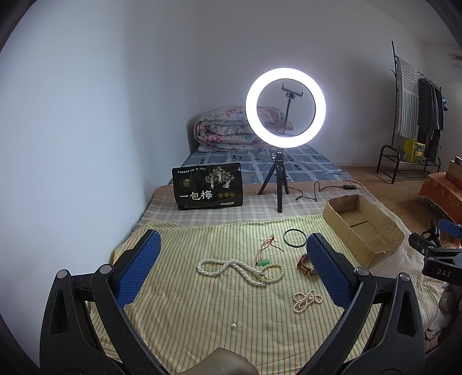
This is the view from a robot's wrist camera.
Is the width of the black packet at (199, 186) greater than 10 centimeters?
(a) Yes (b) No
=> a
hey, in this photo is the cardboard box at (368, 232) on the left or right side of the striped yellow cloth at (183, 313)?
(a) right (b) left
=> a
is the striped yellow cloth at (183, 313) farther from the camera than the cardboard box at (368, 232) or closer? choose one please
(a) closer (b) farther
=> a
